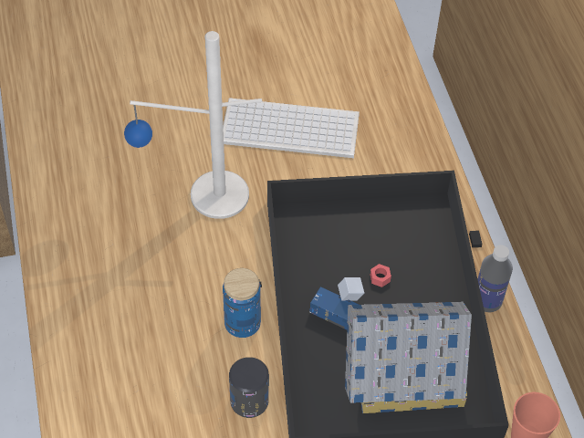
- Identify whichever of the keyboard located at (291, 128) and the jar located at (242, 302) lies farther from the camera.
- The keyboard.
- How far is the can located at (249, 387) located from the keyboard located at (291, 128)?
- Around 0.72 meters.
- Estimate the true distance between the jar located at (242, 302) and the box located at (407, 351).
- Around 0.33 meters.
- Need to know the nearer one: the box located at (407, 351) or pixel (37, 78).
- The box located at (407, 351).
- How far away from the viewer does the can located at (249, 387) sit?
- Around 2.16 meters.
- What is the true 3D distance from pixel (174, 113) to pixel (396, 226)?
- Around 0.58 meters.
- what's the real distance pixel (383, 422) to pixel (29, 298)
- Around 0.76 meters.
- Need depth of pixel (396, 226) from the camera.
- Around 2.51 meters.
